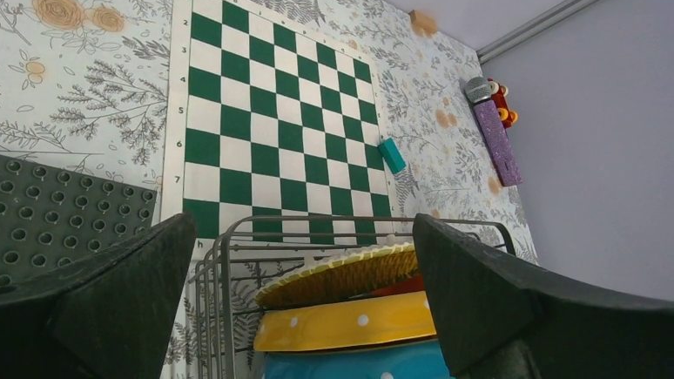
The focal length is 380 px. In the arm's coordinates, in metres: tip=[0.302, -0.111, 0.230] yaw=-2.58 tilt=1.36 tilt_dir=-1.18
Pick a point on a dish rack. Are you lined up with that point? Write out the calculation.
Dish rack: at (244, 260)
Going straight down, the gripper lands at: (145, 283)
Offset right in the image ~ 0.088 m
Offset up in the image ~ 0.029 m
Image right, in the arm's axes = (cos(yaw), sin(yaw)) = (cos(-2.58), sin(-2.58)) = (-0.846, -0.533)
Image up, in the arm's axes = (-sin(yaw), cos(yaw)) = (0.533, -0.846)
Move = offset right * image right + offset up * image up = 0.088 * (-0.846, -0.533) + 0.029 * (0.533, -0.846) = (-0.059, -0.071) m
Goal = tip + move = (0.302, -0.111) + (-0.059, -0.071) = (0.243, -0.182) m
Distance to move = sqrt((-0.059)**2 + (-0.071)**2) = 0.092 m
Lined up (within 0.02 m)? 0.092 >= 0.02, so no
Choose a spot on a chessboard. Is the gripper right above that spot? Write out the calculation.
Chessboard: at (278, 131)
Going straight down, the gripper lands at: (145, 283)
Offset right in the image ~ 0.120 m
Offset up in the image ~ 0.187 m
Image right, in the arm's axes = (cos(yaw), sin(yaw)) = (cos(-2.58), sin(-2.58)) = (-0.846, -0.533)
Image up, in the arm's axes = (-sin(yaw), cos(yaw)) = (0.533, -0.846)
Move = offset right * image right + offset up * image up = 0.120 * (-0.846, -0.533) + 0.187 * (0.533, -0.846) = (-0.002, -0.222) m
Goal = tip + move = (0.302, -0.111) + (-0.002, -0.222) = (0.300, -0.333) m
Distance to move = sqrt((-0.002)**2 + (-0.222)**2) = 0.222 m
Lined up (within 0.02 m)? 0.222 >= 0.02, so no
